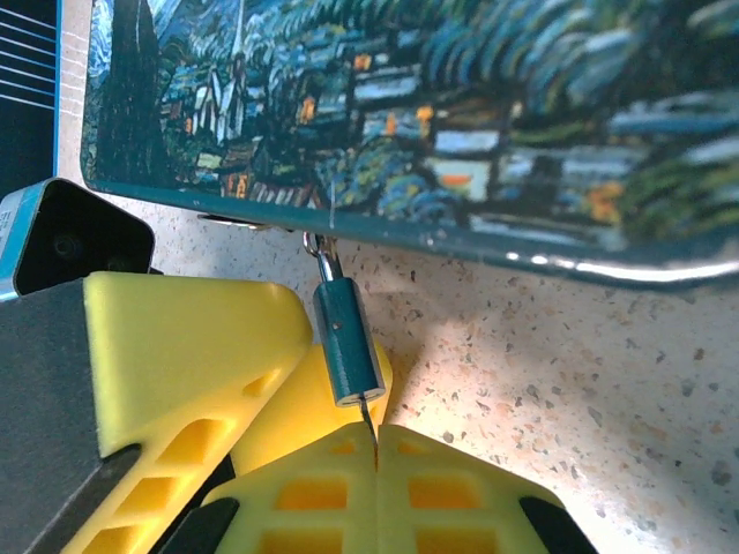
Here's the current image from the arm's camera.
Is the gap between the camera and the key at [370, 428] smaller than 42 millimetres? nope
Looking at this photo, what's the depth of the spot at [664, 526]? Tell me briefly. It's about 90 millimetres away.
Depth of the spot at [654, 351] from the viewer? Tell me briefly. Roughly 93 millimetres.
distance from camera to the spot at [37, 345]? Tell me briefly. It's about 77 millimetres away.
